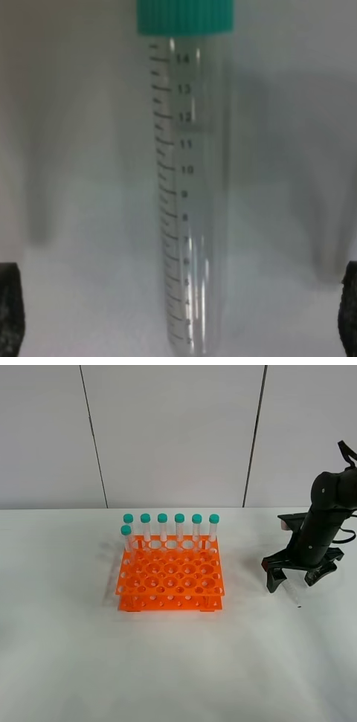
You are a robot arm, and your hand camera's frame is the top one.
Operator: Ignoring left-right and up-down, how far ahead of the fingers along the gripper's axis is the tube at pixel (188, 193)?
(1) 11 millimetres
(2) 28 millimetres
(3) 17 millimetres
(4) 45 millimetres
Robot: 2
